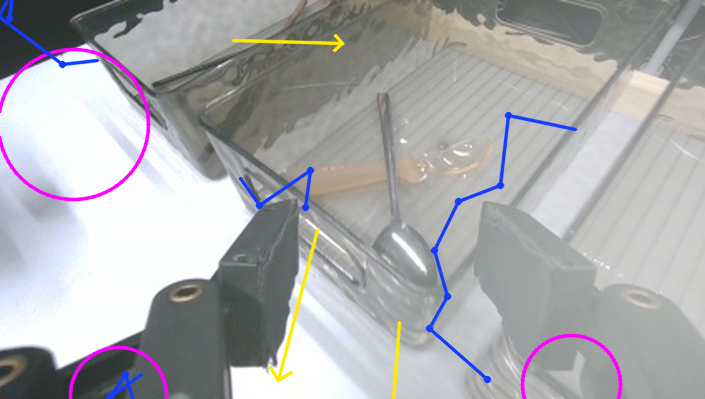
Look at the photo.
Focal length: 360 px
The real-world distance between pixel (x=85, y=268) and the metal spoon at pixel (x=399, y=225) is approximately 20 cm.
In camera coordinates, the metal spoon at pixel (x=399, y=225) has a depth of 20 cm.
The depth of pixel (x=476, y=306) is 19 cm.
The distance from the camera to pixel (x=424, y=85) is 31 cm.
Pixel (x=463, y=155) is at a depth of 25 cm.
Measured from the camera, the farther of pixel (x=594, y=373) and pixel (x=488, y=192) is pixel (x=488, y=192).
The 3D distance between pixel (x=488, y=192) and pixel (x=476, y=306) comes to 8 cm.
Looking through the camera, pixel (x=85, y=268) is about 23 cm away.
